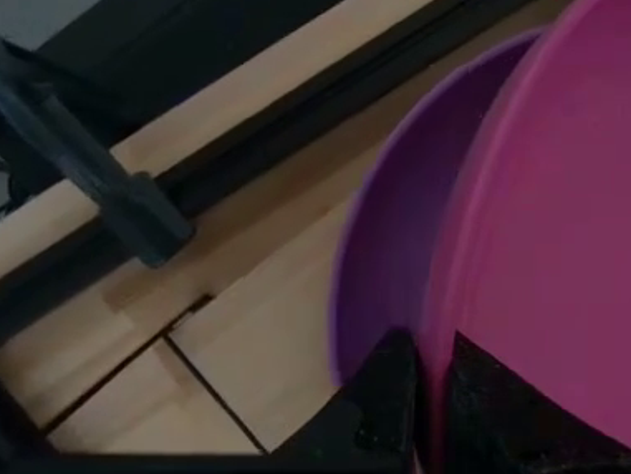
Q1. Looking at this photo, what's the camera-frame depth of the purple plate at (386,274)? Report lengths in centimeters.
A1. 16.9 cm

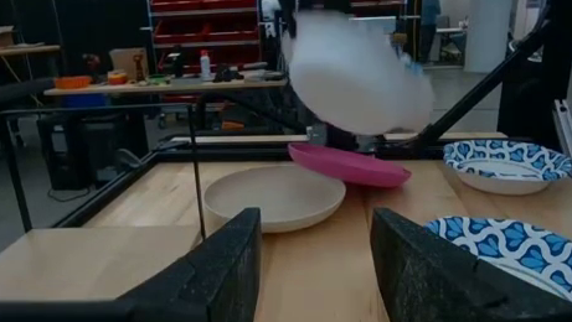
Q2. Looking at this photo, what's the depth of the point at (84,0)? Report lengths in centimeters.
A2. 348.2 cm

